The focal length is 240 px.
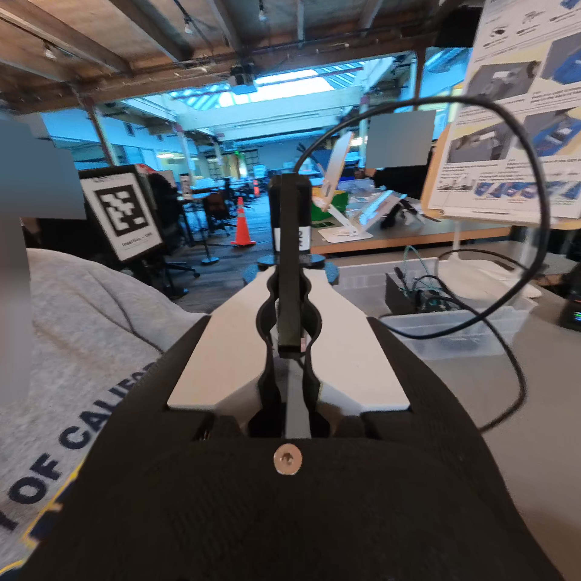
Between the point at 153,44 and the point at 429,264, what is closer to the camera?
the point at 429,264

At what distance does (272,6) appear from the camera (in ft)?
13.018

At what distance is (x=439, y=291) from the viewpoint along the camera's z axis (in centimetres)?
48.3

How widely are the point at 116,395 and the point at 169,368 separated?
0.220 m

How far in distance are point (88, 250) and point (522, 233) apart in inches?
85.76

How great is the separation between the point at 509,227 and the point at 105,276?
3.696 feet

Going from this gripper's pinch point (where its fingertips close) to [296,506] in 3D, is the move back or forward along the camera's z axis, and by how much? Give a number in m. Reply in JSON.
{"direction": "back", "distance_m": 0.109}

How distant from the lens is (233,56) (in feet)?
15.572

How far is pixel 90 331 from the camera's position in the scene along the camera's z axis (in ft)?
0.832

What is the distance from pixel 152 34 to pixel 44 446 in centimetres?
599.4

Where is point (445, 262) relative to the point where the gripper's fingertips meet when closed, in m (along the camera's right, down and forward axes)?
(0.338, -0.047, 0.378)

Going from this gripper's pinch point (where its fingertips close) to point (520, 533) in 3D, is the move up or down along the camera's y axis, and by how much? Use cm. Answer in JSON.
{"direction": "down", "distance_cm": 5.7}

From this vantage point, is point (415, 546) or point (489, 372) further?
point (489, 372)

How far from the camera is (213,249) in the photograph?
12.917 feet

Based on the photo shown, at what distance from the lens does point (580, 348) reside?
1.291 feet

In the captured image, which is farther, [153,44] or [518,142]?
[153,44]

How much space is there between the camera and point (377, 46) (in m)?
4.838

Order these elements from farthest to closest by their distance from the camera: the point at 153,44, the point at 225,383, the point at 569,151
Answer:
the point at 153,44 → the point at 569,151 → the point at 225,383

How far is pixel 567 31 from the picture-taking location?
0.437m

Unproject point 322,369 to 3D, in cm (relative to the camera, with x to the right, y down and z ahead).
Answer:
(1.0, 2.4, 7.4)

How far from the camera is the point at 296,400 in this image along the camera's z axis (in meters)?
0.368

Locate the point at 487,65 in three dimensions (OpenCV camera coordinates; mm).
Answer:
(432, -493, 534)

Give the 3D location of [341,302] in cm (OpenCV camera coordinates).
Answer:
(2.2, 0.5, 10.3)

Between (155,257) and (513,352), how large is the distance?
9.736ft

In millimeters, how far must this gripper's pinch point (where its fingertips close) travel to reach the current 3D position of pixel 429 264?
491

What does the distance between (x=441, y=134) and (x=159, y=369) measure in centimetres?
80.9

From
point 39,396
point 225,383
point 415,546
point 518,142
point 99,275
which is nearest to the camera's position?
point 415,546
